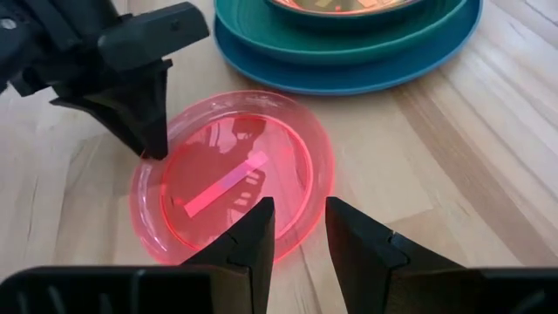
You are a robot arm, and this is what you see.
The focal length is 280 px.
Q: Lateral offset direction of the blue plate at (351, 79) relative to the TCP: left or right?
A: Right
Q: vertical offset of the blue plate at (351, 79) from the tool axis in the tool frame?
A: 0.035 meters up
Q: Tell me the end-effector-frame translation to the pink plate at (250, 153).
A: 0.032 meters left / 0.022 meters down / 0.121 meters forward
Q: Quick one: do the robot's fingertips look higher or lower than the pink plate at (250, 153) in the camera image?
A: Lower
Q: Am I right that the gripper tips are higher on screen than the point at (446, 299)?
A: Yes
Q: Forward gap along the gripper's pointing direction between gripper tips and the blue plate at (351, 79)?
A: 0.144 meters
